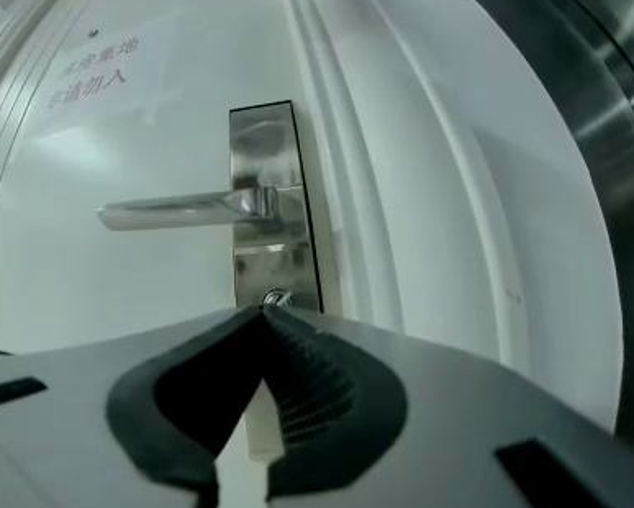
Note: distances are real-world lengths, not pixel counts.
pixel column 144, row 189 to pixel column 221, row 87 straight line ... 14.8 cm
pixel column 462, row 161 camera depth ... 16.8 cm
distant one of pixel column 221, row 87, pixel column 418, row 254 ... pixel column 221, row 87
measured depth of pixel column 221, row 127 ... 22.0 cm
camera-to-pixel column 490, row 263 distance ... 16.2 cm
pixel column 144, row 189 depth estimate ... 20.8 cm
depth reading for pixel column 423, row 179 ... 17.4 cm
